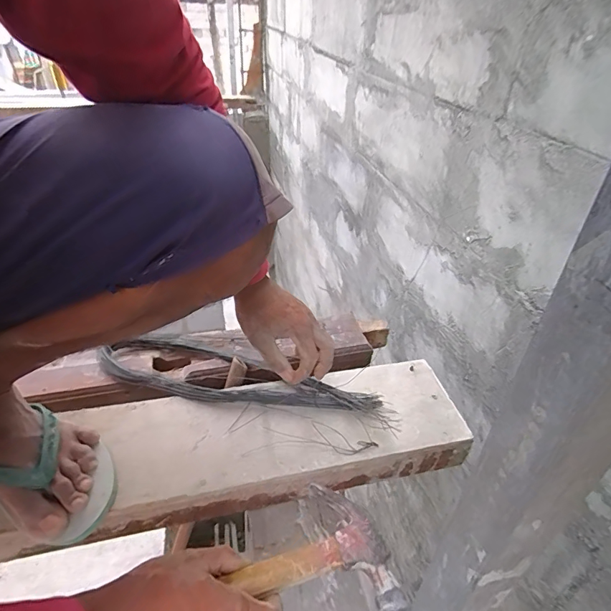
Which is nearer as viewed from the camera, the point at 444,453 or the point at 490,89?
the point at 444,453

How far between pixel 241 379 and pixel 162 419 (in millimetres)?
123

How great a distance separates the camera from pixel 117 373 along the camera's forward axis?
0.623 metres

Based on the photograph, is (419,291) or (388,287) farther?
(388,287)

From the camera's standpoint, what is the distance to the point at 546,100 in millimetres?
524

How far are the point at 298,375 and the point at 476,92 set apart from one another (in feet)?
1.707

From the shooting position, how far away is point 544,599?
2.052 ft

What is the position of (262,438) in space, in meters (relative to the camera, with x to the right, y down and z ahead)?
(-0.056, 0.173, 0.538)

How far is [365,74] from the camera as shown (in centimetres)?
108.7

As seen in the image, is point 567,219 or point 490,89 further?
point 490,89

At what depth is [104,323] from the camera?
358 millimetres

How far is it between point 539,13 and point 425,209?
1.235ft

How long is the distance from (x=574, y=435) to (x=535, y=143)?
515mm

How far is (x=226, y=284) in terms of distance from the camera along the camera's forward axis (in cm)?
35.1

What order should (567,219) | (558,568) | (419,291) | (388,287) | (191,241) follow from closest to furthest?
(191,241) → (567,219) → (558,568) → (419,291) → (388,287)

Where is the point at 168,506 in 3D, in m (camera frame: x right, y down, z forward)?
(-0.161, 0.236, 0.484)

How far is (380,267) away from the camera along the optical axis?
113.5cm

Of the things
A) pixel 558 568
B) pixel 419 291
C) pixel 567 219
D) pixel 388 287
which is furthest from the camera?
pixel 388 287

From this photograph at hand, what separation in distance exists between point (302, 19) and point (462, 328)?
1469 mm

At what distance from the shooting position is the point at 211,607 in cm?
30.9

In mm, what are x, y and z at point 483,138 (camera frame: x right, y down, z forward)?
(281, -263, 651)

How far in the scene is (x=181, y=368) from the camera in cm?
67.0
